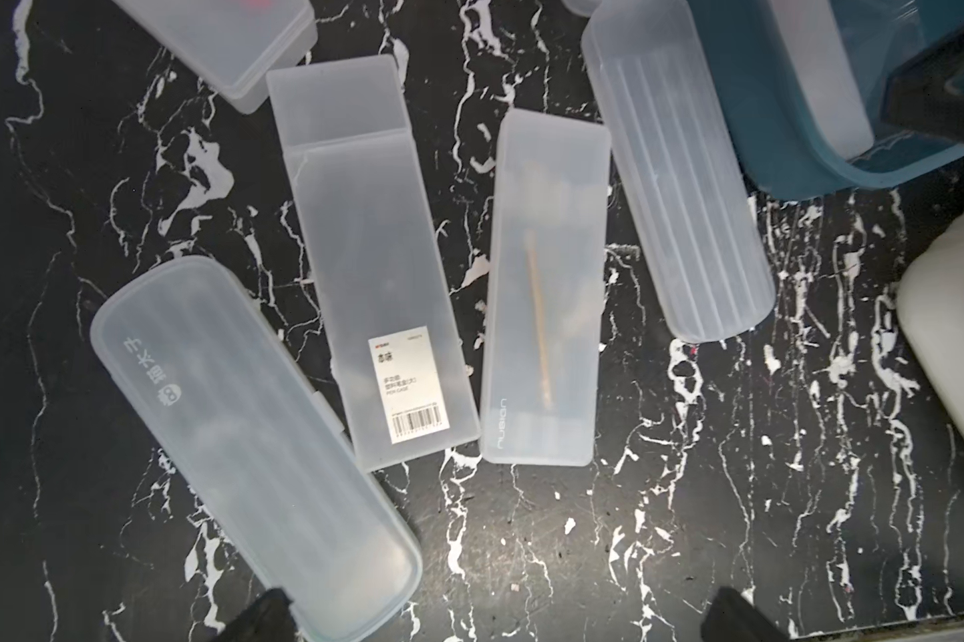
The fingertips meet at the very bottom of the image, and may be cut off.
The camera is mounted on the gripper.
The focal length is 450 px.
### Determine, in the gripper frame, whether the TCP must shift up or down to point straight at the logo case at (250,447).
down

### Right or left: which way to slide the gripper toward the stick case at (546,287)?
right

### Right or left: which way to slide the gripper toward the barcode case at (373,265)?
left

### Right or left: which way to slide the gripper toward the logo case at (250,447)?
left

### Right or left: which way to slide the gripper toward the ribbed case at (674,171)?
right

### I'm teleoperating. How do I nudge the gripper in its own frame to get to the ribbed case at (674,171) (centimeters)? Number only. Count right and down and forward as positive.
(11.4, -5.8, 25.4)

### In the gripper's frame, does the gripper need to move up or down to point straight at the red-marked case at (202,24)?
up

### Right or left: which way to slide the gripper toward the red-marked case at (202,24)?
left

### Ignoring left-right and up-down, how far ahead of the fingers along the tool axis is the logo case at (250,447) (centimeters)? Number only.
13.9

